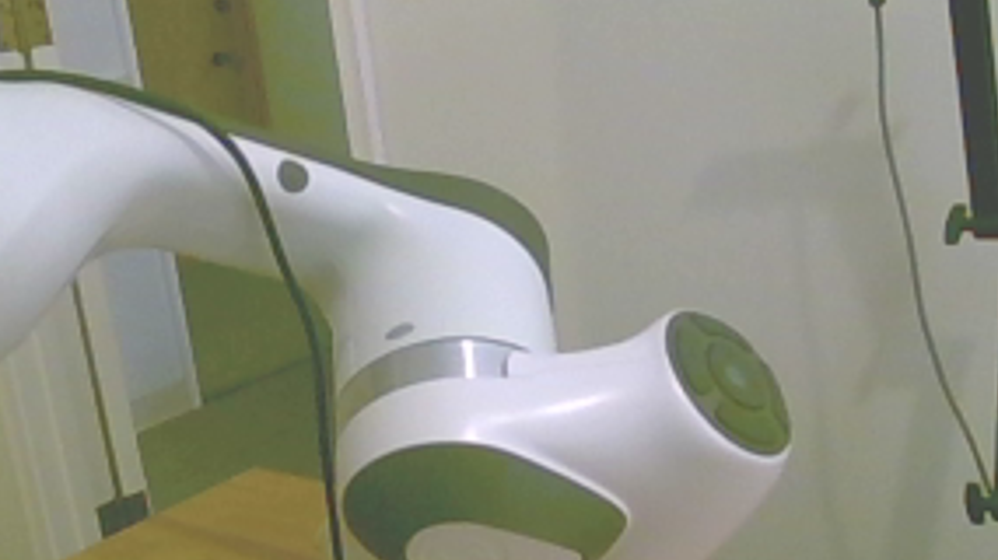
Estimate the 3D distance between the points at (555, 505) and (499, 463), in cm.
2.9
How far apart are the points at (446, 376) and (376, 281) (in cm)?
6.5
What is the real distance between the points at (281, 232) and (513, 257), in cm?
9.6
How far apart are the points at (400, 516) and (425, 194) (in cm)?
14.5
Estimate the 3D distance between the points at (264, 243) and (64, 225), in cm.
13.1
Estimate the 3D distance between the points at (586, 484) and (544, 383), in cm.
4.2
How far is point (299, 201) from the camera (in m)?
0.554
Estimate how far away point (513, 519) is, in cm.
51.1
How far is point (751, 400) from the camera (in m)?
0.537
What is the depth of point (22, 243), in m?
0.426
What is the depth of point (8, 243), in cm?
42.2
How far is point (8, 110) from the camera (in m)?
0.449
